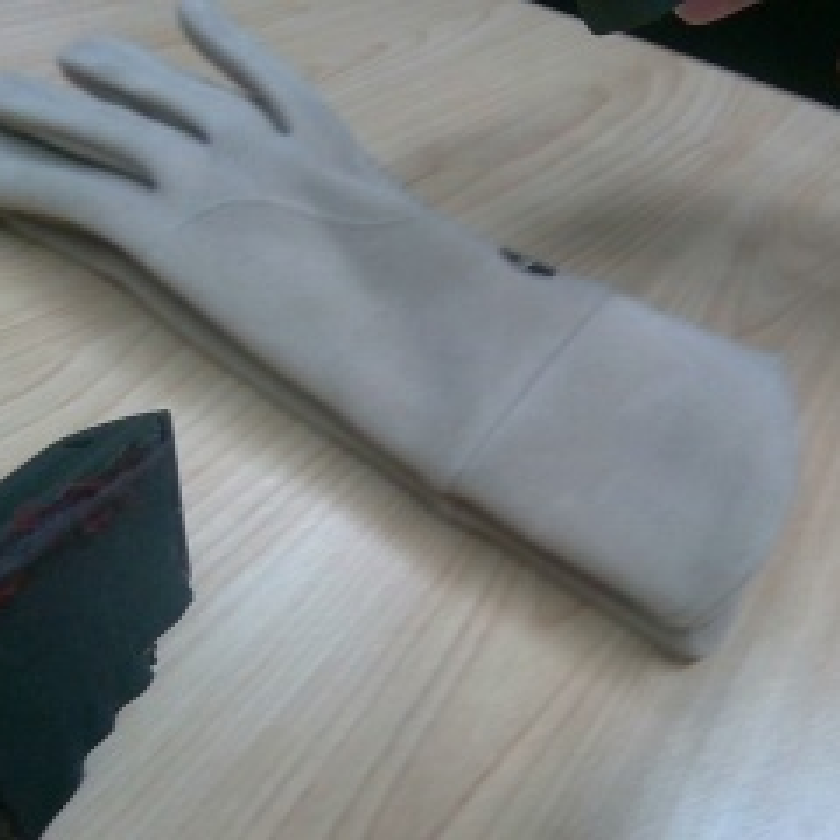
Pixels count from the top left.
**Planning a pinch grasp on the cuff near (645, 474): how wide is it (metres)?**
~0.057 metres

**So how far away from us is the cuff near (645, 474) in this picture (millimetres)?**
~156 millimetres

